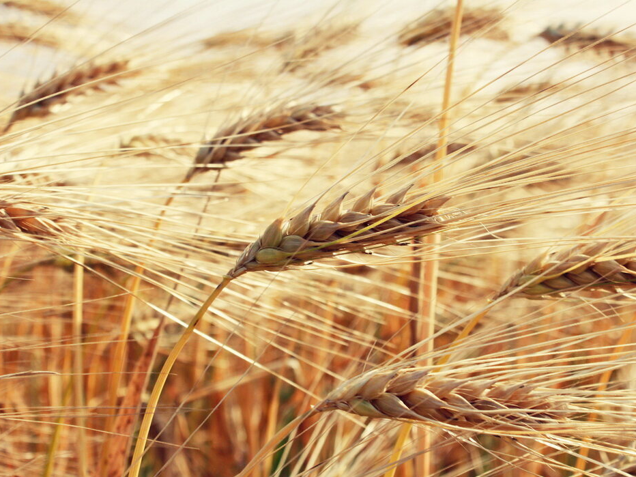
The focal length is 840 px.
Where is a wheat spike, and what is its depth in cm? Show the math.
Pixel: (445, 398)
Edge pixels: (329, 394), (572, 411)
Size in pixels = √((572 - 329)² + (411 - 394)²) = 244 px
Real size ≈ 7.5 cm
Depth = focal length × real size / size in pixels = 840 × 7.5 / 244 = 25.8 cm
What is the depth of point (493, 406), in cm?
25.8
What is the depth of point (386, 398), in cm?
25.8
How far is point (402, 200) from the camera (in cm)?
25.8
